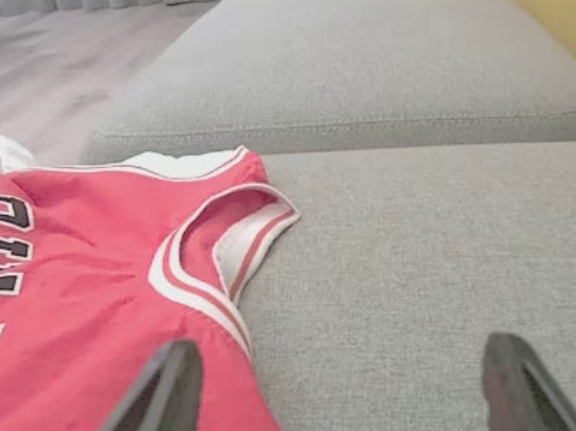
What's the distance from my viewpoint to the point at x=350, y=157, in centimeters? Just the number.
46.9
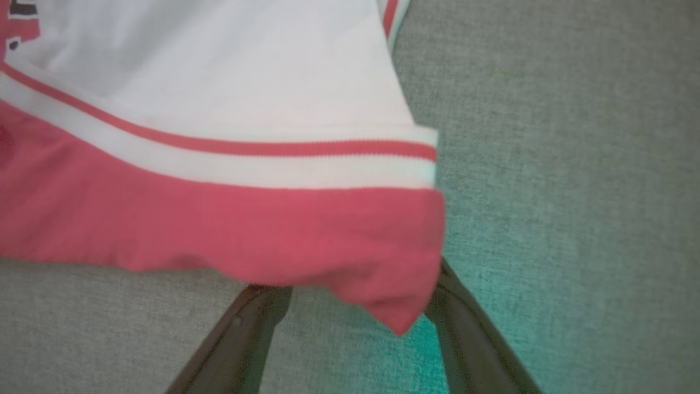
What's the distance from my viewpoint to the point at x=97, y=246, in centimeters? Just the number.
9.6
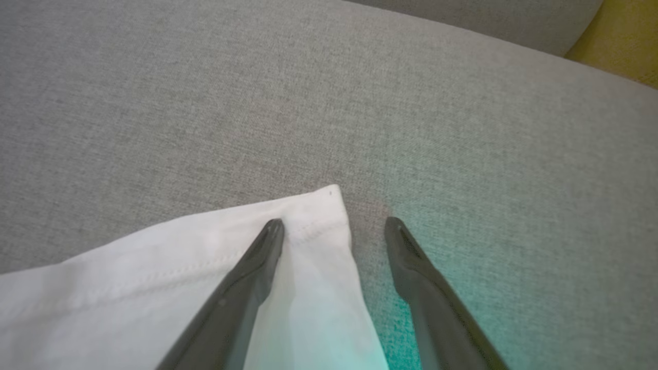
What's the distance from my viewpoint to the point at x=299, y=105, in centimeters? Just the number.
11.9
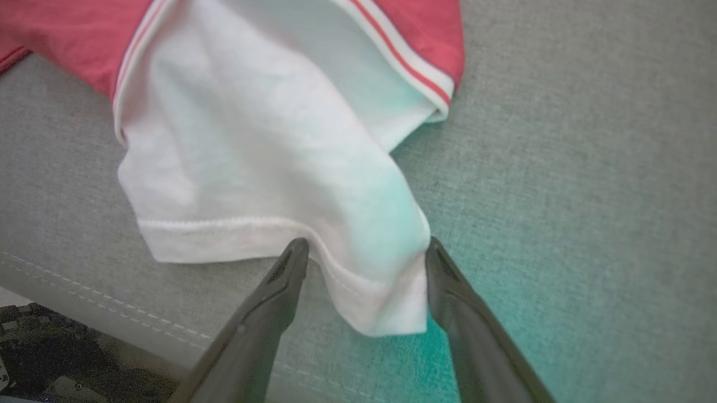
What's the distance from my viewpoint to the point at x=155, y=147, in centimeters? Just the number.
9.7
